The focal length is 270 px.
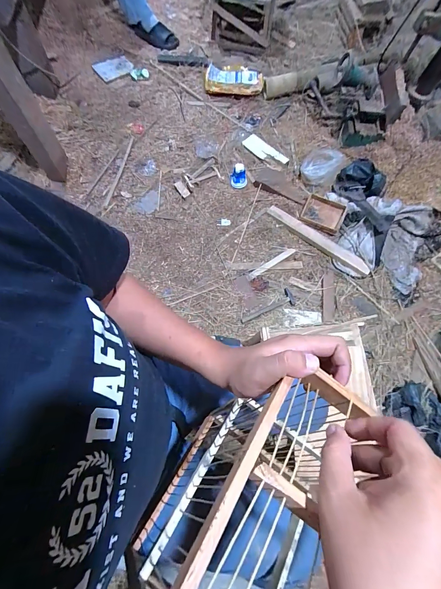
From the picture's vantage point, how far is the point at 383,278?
102.6 cm

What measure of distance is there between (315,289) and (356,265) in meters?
0.185

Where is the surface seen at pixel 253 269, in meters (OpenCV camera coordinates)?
(0.128, -0.097, 1.068)

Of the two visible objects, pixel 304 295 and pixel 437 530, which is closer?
pixel 437 530

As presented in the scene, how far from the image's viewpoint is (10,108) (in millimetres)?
819

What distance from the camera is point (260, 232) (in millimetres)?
1115

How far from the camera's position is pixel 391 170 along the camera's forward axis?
3.723ft

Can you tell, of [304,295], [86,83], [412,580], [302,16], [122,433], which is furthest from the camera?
[302,16]

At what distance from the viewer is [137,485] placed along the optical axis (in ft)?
0.868

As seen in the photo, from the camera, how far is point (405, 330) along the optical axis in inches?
39.34

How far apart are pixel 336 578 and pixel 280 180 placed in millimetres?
1222

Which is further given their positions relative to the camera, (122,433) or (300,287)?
(300,287)

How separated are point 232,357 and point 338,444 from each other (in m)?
0.130

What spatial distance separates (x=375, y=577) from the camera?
0.450 feet

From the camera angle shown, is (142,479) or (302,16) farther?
(302,16)

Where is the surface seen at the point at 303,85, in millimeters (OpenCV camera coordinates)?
(394, -995, 1311)

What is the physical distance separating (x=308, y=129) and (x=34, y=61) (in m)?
1.174

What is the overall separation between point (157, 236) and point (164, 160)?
0.367m

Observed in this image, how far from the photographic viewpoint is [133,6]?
123.4cm

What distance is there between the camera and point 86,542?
0.603 feet

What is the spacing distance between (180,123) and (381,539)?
4.876 ft

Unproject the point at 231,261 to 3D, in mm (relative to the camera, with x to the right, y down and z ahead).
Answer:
(41, -129, 1081)

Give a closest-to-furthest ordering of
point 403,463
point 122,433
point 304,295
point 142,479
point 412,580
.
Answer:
1. point 412,580
2. point 403,463
3. point 122,433
4. point 142,479
5. point 304,295
